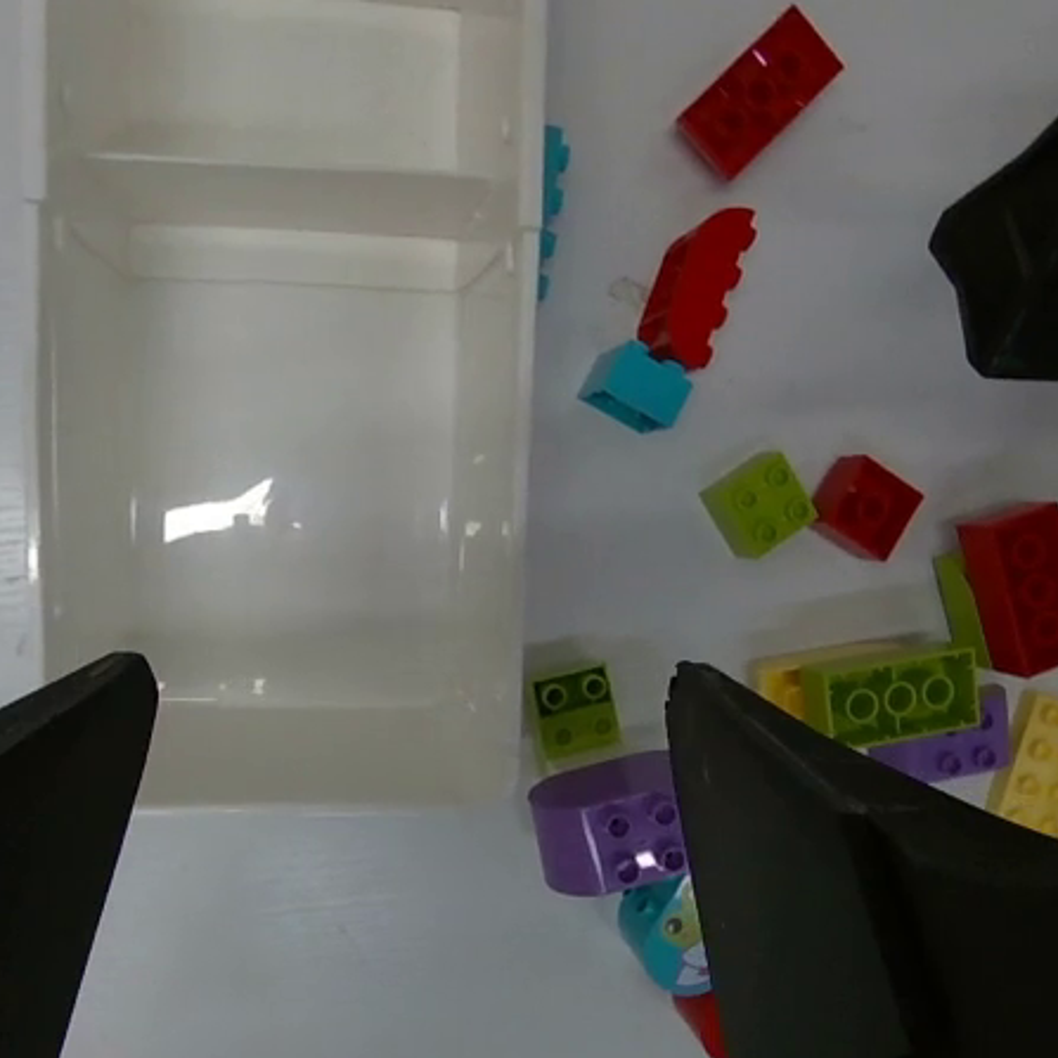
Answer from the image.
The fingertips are 218 mm off the table.
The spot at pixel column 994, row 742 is 19 mm above the table.
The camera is 366 mm above the table.
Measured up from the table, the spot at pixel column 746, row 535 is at 18 mm.
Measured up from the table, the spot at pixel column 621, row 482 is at 0 mm.
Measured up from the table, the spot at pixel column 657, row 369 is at 31 mm.
